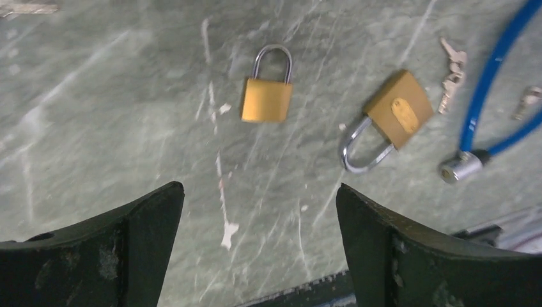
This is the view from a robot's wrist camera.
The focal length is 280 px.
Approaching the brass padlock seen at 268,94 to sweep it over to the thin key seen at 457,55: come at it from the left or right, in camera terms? Left.
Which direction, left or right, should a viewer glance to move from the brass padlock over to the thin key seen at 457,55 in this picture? Right.
